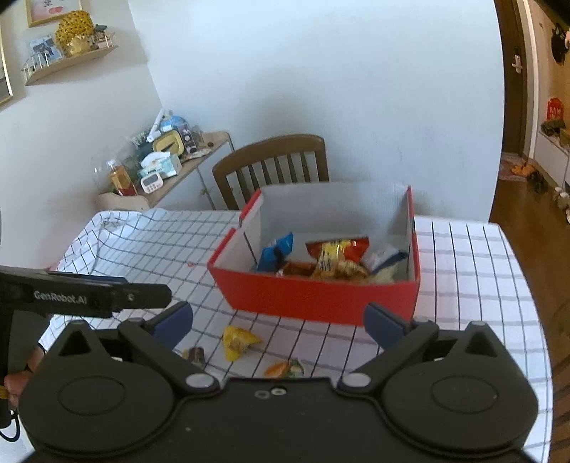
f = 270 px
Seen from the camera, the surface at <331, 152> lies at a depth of 45.1 in.
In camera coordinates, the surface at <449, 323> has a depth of 12.2 in.
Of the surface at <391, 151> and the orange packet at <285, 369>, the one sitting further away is the surface at <391, 151>.
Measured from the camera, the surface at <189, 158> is 42.3 in away.
